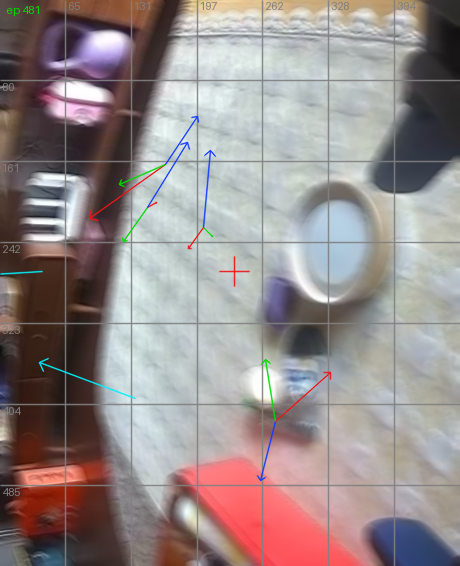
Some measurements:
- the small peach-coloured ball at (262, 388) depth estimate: 35.9 centimetres
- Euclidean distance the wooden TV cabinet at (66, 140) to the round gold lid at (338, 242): 175.7 centimetres
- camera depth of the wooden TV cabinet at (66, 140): 182.5 centimetres
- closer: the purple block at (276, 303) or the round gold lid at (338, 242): the round gold lid
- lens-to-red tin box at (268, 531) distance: 32.1 centimetres
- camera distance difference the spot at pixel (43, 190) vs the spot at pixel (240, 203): 136.2 centimetres
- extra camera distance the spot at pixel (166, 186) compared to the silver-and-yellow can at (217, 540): 18.9 centimetres
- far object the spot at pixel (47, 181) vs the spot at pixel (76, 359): the spot at pixel (76, 359)
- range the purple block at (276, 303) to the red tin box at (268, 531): 16.3 centimetres
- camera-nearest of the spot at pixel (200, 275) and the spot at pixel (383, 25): the spot at pixel (383, 25)
